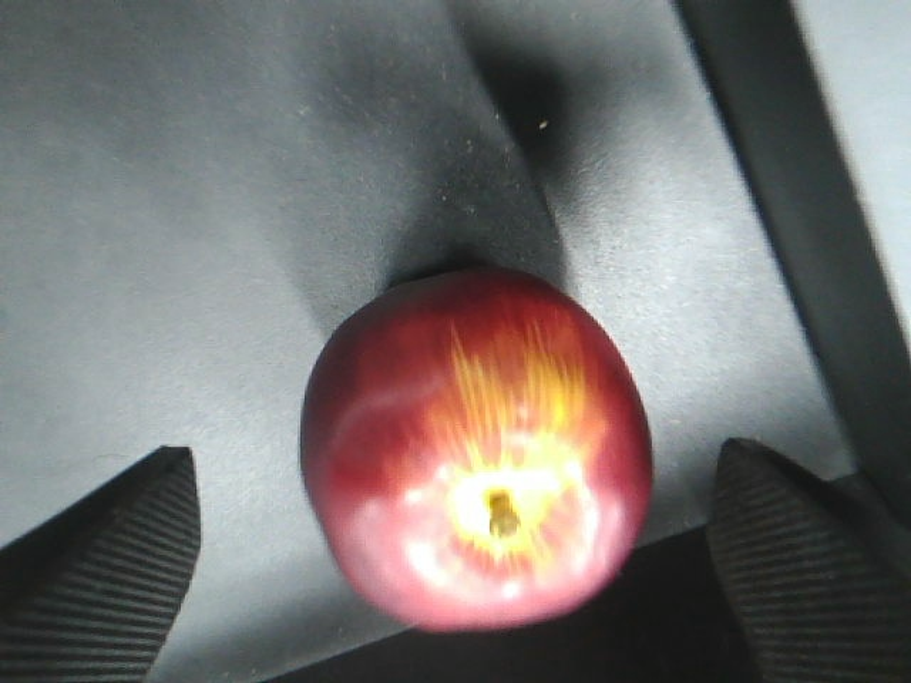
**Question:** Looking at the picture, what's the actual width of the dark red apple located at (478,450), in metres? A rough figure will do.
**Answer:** 0.07 metres

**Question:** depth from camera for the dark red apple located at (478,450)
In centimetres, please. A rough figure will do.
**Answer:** 12 centimetres

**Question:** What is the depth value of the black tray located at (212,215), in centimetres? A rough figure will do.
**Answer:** 18 centimetres

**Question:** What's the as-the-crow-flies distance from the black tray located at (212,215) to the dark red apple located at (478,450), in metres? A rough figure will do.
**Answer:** 0.10 metres

